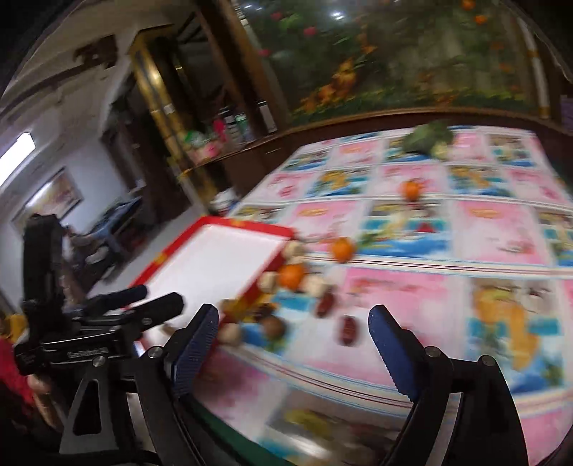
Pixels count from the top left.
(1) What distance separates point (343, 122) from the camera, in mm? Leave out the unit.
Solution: 1181
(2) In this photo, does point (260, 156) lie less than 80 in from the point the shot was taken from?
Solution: Yep
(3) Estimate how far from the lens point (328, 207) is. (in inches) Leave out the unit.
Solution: 15.0
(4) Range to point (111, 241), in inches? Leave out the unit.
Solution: 99.3
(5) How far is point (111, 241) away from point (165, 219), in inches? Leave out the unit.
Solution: 42.4
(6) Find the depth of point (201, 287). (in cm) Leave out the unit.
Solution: 31.7
